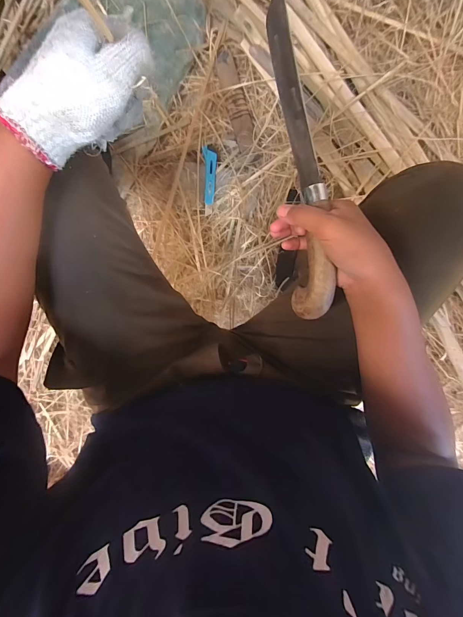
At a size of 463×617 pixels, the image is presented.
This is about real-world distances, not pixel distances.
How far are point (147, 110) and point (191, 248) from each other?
0.33m

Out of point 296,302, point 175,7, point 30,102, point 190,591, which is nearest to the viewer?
point 190,591

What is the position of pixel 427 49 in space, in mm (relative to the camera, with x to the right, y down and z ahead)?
(399, -534, 577)

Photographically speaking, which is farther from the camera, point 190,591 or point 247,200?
point 247,200

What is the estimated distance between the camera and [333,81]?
1.977ft

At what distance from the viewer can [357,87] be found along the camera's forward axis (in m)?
0.60

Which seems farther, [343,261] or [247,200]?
[247,200]

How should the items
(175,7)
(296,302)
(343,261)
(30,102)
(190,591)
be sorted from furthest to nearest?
(175,7), (296,302), (343,261), (30,102), (190,591)

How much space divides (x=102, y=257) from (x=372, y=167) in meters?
0.58

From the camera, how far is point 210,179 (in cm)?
68.3

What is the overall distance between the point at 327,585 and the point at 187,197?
2.239ft

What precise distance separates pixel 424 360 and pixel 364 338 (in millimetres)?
61

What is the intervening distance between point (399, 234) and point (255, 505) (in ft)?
0.97

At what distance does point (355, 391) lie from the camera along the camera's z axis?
0.40 metres

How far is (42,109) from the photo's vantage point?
0.20 m

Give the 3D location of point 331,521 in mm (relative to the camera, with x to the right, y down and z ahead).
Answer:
(66, 140, 217)

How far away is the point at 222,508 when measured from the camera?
0.702 feet

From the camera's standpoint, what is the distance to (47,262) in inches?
11.73

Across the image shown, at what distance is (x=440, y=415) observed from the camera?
1.101 feet

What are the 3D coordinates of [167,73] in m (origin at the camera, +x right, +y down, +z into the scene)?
(-0.151, -0.549, 0.642)

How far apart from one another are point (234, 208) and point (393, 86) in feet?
1.45

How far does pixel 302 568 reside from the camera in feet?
0.61

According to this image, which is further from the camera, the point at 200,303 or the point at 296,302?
the point at 200,303
